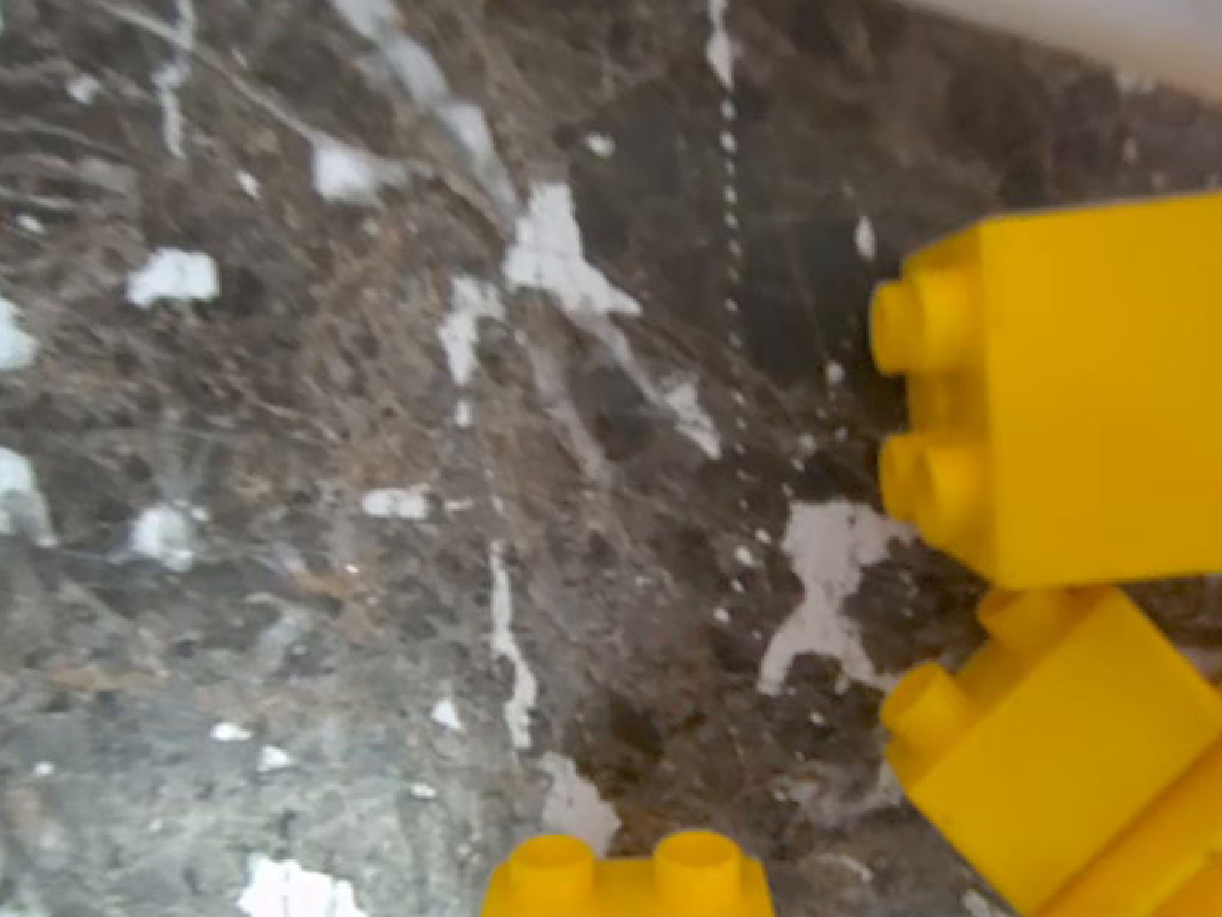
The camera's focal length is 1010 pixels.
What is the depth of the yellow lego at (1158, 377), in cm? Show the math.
True size: about 3.2 cm
Edge pixels: (1141, 202), (1177, 574)
Size in the image = sqrt((1177 - 1141)^2 + (574 - 202)^2) = 374 px
Depth = focal length * true size / size in the image = 1010 * 3.2 / 374 = 8.6 cm
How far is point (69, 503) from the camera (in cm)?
13.0
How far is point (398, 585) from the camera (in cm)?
12.9
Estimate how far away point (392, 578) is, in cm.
12.9
